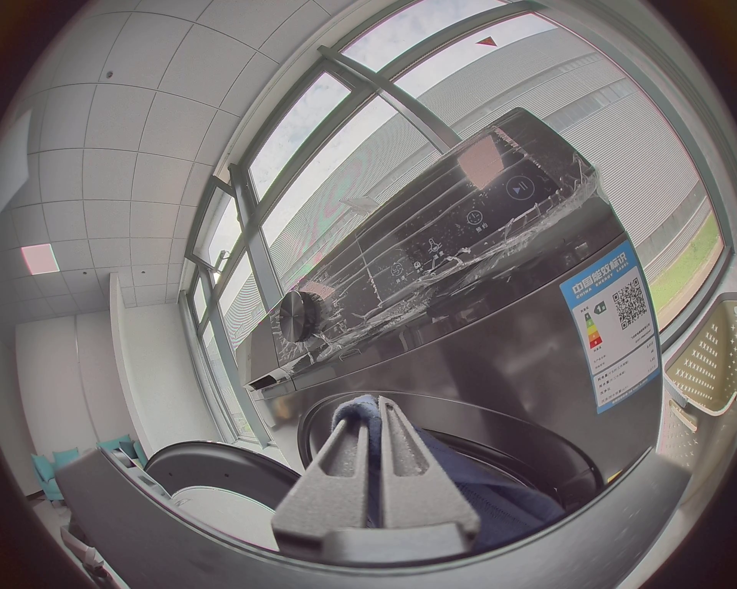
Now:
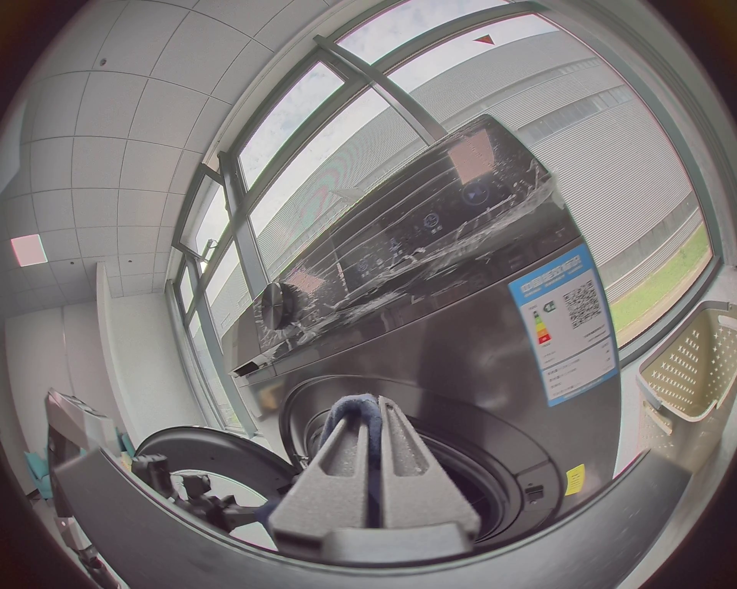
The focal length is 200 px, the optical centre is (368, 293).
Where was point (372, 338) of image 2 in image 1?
[409, 350]
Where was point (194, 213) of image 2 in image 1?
[206, 225]
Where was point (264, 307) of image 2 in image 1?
[282, 318]
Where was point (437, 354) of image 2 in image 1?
[483, 366]
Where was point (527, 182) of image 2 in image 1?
[572, 175]
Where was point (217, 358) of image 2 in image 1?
[231, 370]
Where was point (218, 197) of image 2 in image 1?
[230, 208]
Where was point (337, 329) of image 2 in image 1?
[367, 340]
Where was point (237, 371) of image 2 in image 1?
[253, 384]
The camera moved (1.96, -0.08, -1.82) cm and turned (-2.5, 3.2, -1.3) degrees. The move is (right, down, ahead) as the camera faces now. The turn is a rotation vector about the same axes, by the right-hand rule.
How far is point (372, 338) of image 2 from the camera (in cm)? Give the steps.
Match in image 1: (409, 350)
Lens distortion: small
Corrected for the turn = (409, 350) rotated by (2.5, -3.2, 1.3) degrees = (396, 341)
Parallax in x = 396 - 372 = 24 px
Pixels from centre = 396 - 368 = 28 px
Depth = (focal length * move right - pixels from centre * move ahead) / parallax = (200 * 1.96 - 28 * (-1.82)) / 24 = (392 - (-50.96)) / 24 = 442.96 / 24 = 18.5 cm
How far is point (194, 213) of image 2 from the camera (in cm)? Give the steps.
Match in image 1: (206, 225)
Lens distortion: too large to triangulate
Depth ~ 182.8 cm
